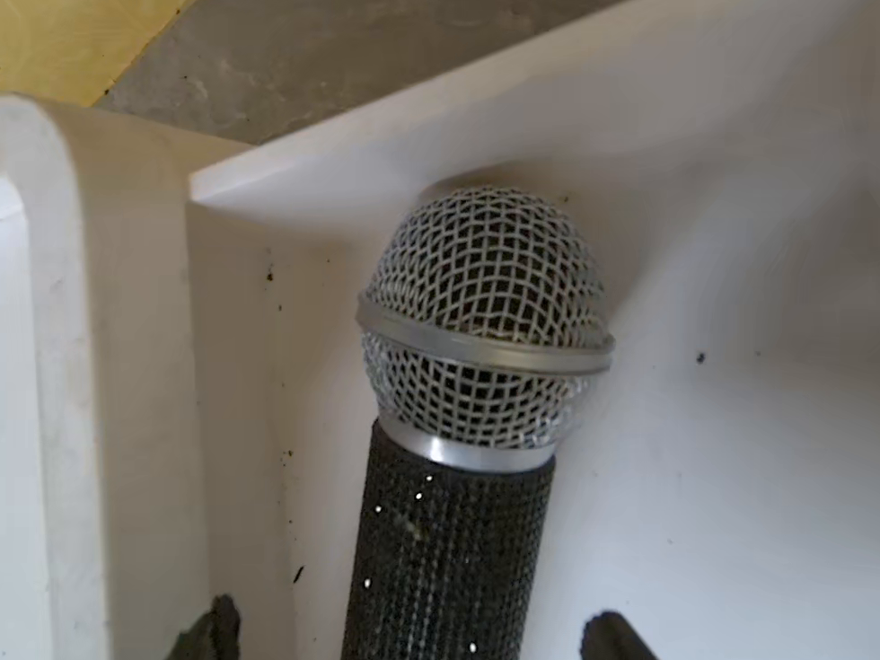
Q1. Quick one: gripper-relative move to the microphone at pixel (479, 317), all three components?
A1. 1.4 cm right; 3.6 cm up; 3.4 cm forward

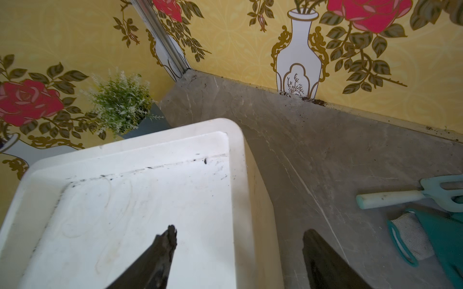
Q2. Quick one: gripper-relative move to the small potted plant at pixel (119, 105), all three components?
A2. 26.2 cm left; 0.2 cm up; 29.5 cm forward

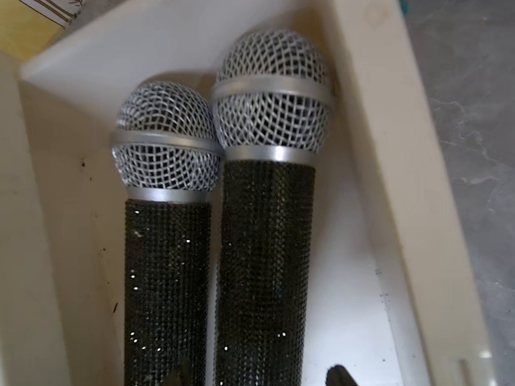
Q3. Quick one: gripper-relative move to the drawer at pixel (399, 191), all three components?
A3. 3.9 cm right; 6.2 cm up; 0.9 cm forward

